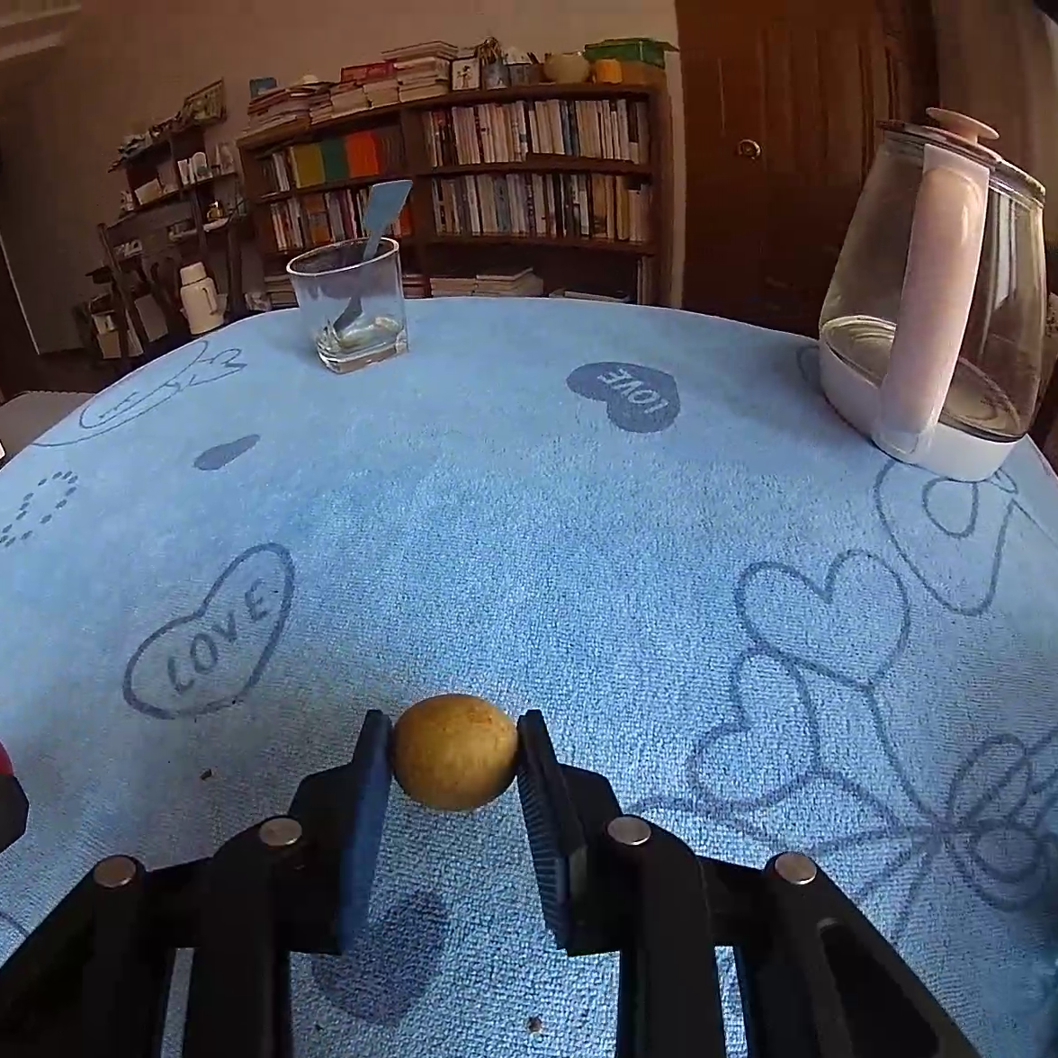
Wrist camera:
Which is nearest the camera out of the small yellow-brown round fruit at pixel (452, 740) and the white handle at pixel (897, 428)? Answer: small yellow-brown round fruit
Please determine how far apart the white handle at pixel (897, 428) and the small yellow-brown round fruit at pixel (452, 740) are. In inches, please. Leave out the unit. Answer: 10
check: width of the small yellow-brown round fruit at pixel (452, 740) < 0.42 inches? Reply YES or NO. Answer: NO
